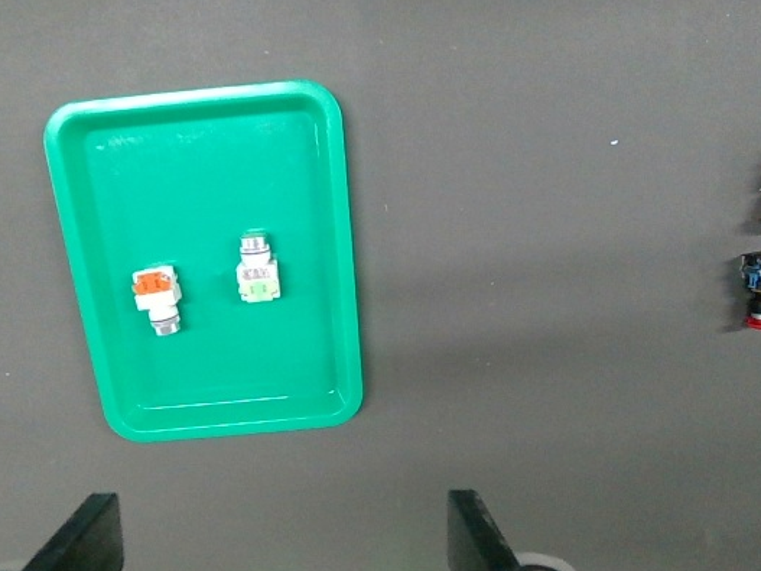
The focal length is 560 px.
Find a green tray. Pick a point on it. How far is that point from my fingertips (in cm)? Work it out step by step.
Where the fingertips would meet: at (286, 528), depth ≈ 16.4 cm
Green tray: at (162, 177), depth ≈ 52.6 cm
Ahead = object depth − fingertip depth = 52.6 − 16.4 = 36.2 cm
Right of the fingertips ≈ -14.0 cm
Down from the fingertips ≈ -19.4 cm
Distance = √(ahead² + right² + down²) = √(36.2² + (-14.0)² + (-19.4)²) = 43.4 cm
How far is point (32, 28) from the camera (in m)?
0.49
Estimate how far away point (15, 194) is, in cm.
52.9
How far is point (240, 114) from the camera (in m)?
0.51
